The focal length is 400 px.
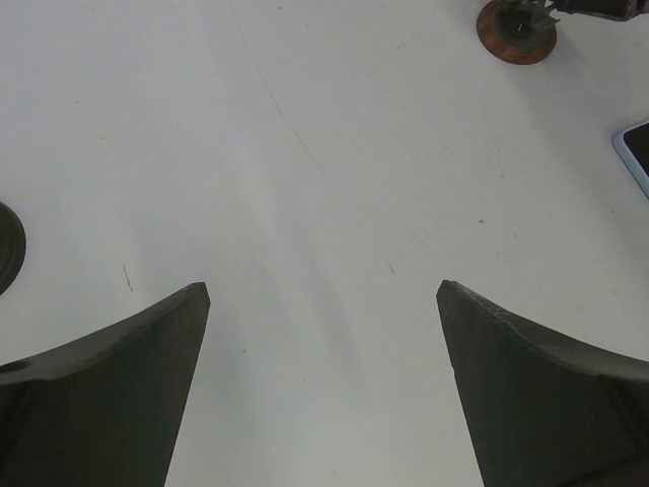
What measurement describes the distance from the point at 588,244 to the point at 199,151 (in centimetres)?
39.8

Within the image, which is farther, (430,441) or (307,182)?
(307,182)

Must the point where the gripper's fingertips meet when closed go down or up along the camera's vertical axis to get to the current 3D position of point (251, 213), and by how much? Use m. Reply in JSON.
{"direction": "up", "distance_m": 0.049}

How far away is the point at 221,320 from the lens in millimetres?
345

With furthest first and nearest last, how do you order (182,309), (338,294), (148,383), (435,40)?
(435,40), (338,294), (182,309), (148,383)

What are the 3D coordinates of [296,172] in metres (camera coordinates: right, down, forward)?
(-0.031, -0.073, 0.390)

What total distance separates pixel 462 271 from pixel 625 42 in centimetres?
36.5

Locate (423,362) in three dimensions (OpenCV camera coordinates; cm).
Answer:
(8.4, 10.2, 34.7)

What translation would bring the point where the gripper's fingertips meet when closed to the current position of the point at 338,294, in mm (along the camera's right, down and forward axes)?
(11, 26, 210)

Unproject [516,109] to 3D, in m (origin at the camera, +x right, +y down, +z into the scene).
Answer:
(0.207, -0.151, 0.432)

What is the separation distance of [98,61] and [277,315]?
32.5 cm

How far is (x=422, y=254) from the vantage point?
0.376 meters

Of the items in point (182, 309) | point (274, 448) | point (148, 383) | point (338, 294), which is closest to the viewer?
point (148, 383)

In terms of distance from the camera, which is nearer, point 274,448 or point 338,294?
point 274,448

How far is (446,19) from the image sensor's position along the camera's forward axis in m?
0.461

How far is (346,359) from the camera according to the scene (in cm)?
34.3

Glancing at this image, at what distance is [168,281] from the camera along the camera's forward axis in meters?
0.351

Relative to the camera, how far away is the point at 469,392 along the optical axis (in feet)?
0.391

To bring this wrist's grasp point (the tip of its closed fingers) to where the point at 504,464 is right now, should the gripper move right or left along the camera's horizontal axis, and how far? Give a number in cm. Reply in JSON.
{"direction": "right", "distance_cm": 4.5}

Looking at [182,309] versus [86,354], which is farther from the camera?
[182,309]

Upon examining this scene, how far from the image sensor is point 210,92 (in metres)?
0.408

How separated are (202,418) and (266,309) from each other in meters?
0.101

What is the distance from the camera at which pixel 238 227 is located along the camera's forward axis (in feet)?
1.213

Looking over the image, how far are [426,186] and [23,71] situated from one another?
425 millimetres

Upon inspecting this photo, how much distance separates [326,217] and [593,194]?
0.924ft

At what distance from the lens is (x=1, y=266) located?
33.2 centimetres

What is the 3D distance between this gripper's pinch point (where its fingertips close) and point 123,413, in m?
0.078
